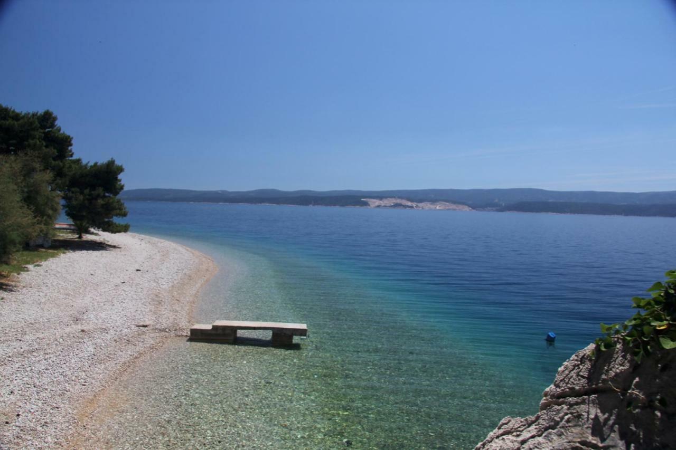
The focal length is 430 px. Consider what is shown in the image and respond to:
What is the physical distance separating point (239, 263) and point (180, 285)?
10929 millimetres

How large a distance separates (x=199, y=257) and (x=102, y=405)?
2766 cm

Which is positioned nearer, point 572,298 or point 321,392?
point 321,392

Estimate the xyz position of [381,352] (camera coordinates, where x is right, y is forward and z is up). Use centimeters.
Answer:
(141, 1415, -417)

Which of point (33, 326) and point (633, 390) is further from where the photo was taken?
point (33, 326)

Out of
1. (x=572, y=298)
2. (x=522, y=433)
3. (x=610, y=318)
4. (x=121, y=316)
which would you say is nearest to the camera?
(x=522, y=433)

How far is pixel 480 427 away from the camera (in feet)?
31.0

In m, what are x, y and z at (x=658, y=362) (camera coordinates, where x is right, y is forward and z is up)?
(2.54, 3.43, -1.09)

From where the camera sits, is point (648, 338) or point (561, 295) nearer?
point (648, 338)

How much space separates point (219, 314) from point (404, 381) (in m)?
9.32

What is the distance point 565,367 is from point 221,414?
726 cm

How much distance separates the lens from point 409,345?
15.1 m

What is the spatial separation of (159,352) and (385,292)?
572 inches

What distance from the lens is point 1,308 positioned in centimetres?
1383

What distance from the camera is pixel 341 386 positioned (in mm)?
11148

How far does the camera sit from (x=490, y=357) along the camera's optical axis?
14.3m

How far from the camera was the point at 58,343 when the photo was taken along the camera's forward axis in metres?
11.6

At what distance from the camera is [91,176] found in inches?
1283

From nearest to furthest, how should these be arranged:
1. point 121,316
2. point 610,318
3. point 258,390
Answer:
point 258,390
point 121,316
point 610,318

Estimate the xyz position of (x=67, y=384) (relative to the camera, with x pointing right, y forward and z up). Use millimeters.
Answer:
(-5990, 9555, -3530)

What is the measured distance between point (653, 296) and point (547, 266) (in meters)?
39.2

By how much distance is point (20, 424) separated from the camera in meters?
7.67

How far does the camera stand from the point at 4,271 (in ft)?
59.6
